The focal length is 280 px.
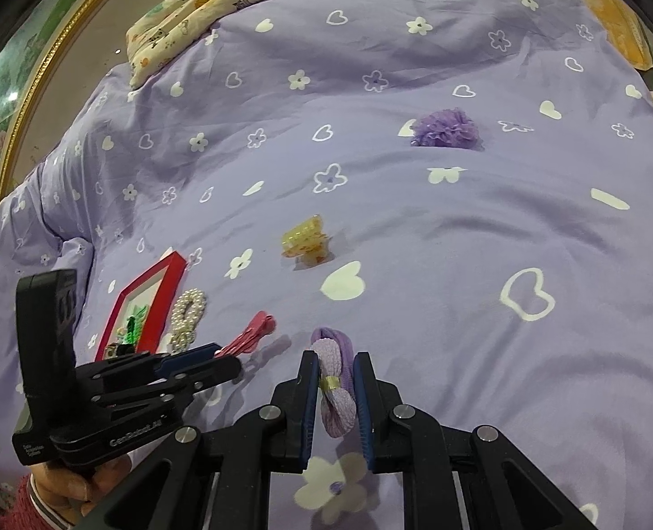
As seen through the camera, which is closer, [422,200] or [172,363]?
[172,363]

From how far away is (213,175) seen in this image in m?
0.509

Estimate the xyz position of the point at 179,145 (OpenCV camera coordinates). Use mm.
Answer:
(-321, -267, 506)

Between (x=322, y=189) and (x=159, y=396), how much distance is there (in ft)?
0.888

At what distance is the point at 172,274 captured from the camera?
372 millimetres

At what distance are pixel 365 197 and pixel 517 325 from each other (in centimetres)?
19.0

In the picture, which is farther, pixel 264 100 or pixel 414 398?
pixel 264 100

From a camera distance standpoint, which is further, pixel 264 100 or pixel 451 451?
pixel 264 100

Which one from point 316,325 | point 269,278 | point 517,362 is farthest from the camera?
point 269,278

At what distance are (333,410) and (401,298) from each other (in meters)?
0.099

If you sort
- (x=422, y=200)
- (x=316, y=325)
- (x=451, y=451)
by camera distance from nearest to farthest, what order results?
(x=451, y=451)
(x=316, y=325)
(x=422, y=200)

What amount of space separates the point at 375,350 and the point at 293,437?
106 millimetres

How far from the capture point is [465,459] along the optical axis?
0.055m

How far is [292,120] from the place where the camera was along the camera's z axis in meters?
0.458

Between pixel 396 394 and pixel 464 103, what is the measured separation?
0.415 m

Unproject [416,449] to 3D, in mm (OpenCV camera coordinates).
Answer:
(23, 46, 56)

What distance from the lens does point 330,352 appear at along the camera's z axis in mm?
121

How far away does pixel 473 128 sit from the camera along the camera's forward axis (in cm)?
24.4

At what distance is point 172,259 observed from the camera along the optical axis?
38.2 cm

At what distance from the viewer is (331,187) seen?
31.5 cm

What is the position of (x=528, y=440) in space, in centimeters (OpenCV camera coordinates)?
(9.6, 8.1, 8.5)

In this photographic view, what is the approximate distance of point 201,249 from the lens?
401 millimetres

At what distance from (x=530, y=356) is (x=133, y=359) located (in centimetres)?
27.6
